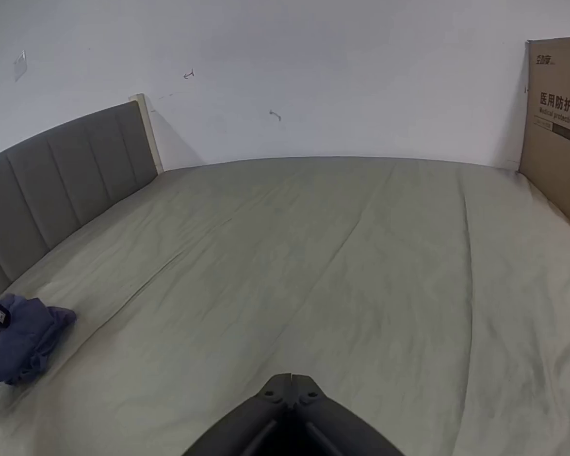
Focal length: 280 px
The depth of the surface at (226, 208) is 67.1 cm.
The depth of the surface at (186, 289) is 41.2 cm.
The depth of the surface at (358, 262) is 41.7 cm.
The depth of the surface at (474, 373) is 22.1 cm.
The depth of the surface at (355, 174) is 78.1 cm.
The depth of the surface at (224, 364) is 28.4 cm.
